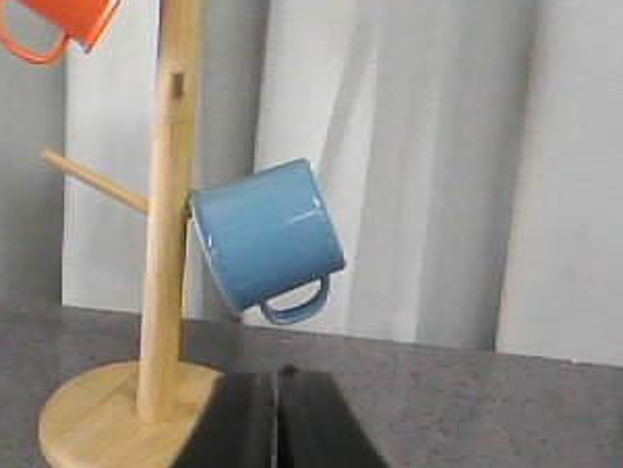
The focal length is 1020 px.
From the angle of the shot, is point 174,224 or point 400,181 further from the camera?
point 400,181

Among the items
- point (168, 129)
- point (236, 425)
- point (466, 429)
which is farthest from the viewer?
point (466, 429)

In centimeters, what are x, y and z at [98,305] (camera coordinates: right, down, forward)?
(-15.6, 5.2, 74.1)

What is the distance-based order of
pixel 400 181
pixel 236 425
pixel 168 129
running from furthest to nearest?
pixel 400 181 > pixel 168 129 > pixel 236 425

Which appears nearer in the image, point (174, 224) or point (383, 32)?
point (174, 224)

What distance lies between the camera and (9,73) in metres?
0.705

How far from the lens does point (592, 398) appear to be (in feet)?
2.259

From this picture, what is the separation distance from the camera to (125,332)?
0.703m

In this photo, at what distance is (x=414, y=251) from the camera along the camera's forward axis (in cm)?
71.4

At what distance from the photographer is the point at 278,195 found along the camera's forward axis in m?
0.534

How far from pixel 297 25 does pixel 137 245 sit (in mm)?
191

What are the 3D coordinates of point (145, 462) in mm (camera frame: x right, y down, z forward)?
(-89, 123, 552)

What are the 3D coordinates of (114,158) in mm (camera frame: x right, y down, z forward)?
(-134, -52, 689)

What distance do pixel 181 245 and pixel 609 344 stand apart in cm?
33.7

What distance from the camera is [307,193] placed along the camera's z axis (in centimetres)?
53.6

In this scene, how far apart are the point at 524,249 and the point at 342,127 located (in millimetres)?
156

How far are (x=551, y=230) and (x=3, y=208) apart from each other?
1.289 feet

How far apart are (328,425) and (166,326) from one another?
47.8 centimetres

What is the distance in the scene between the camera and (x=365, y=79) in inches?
25.68

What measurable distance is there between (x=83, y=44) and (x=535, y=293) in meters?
0.376

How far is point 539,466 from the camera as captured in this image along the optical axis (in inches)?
23.92

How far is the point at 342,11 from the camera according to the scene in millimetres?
636

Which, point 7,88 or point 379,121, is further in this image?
point 7,88
